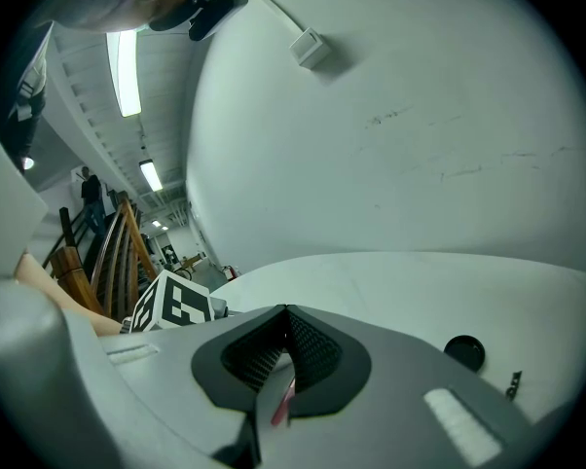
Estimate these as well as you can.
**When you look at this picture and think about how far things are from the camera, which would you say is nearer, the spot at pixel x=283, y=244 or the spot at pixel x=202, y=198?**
spot at pixel x=283, y=244

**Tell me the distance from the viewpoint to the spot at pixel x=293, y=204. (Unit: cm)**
55.4

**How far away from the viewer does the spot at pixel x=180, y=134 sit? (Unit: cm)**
162.1

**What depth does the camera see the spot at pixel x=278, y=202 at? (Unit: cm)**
61.1

